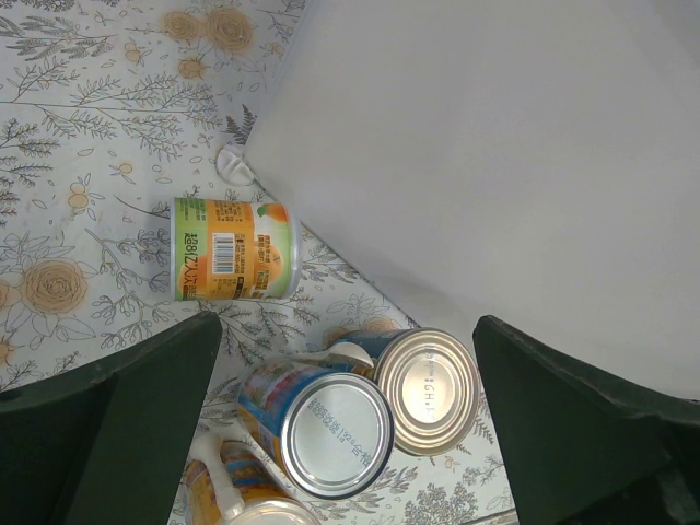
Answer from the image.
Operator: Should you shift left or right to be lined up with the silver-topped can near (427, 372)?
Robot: Right.
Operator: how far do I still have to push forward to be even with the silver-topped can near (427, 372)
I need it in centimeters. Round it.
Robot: 5 cm.
